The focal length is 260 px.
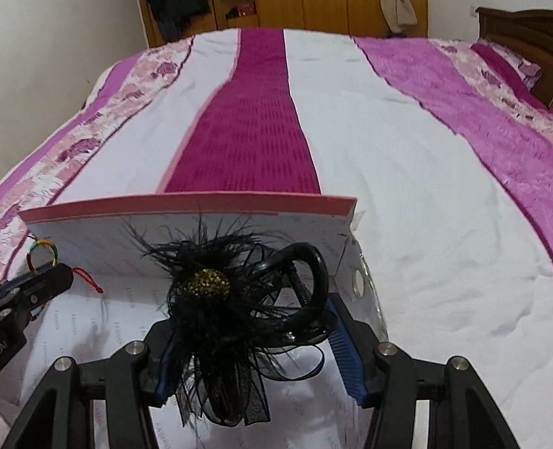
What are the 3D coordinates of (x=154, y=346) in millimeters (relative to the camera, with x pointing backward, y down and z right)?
(-72, 40, -39)

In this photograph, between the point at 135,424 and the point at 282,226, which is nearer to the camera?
the point at 135,424

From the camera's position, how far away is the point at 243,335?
81 millimetres

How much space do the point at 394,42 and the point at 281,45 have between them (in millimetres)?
479

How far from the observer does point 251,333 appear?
0.267ft

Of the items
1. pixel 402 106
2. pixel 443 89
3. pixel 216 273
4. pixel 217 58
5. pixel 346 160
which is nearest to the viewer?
pixel 216 273

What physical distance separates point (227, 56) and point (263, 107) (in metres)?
0.55

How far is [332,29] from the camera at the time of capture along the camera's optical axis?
180.7 cm

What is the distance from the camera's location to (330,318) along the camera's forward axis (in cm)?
9.2

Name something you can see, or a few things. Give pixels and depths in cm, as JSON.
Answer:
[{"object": "quilted cloth bedspread", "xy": [410, 174], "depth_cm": 27.2}, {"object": "hairpiece", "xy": [217, 303], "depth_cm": 8.6}]

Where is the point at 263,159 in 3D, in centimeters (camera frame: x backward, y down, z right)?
(-31.6, -8.0, -1.5)

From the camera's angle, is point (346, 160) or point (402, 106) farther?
point (402, 106)

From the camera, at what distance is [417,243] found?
0.658 ft

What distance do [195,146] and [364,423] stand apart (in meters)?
0.37

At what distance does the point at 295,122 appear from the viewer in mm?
395

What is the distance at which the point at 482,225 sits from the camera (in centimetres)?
20.7

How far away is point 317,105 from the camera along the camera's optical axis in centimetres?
44.7

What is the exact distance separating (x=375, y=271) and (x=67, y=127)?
0.91 m
